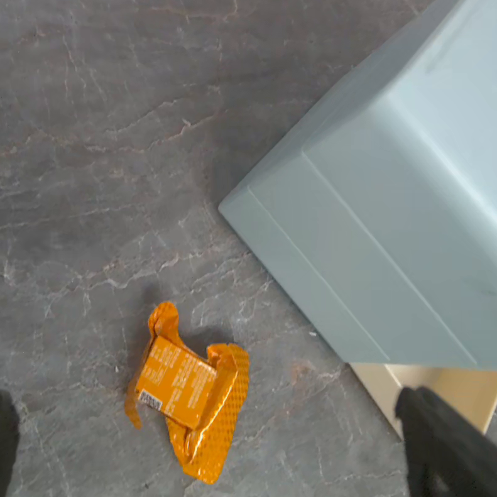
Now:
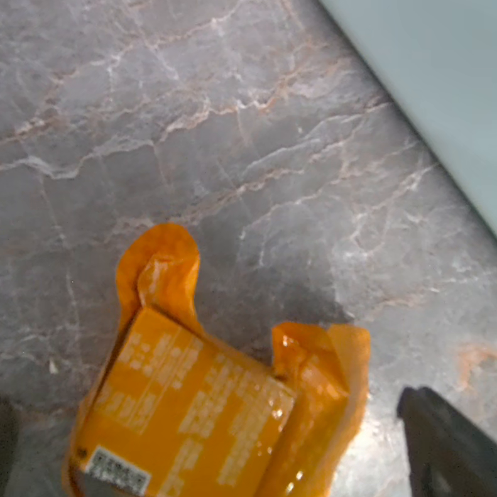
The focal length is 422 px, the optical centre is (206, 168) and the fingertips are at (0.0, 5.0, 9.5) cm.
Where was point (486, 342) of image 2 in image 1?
[303, 361]
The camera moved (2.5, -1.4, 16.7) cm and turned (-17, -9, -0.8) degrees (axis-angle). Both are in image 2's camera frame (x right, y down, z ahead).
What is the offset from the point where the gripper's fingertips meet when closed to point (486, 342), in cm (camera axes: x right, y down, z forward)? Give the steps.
Same point in image 1: (303, 361)
Lens distortion: small
With the camera's turn undone = (303, 361) rotated by (17, 9, 0.8) degrees = (363, 231)
Parallax in x = 363 - 486 = -123 px
Pixels from centre = 363 - 206 = 157 px
Depth = (focal length * move right - pixels from centre * move ahead) / parallax = (422 * 2.5 - 157 * 16.7) / (-123) = (1055 - 2621.9) / (-123) = -1566.9 / (-123) = 12.7 cm
Right of the camera: about 8.4 cm
Down from the camera: about 4.9 cm
From the fingertips = (right, down, depth) - fingertips = (8.4, 4.9, 12.7) - (0.0, 5.0, 9.5) = (8.4, -0.1, 3.2) cm
If I closed now, would that point be between the fingertips? no
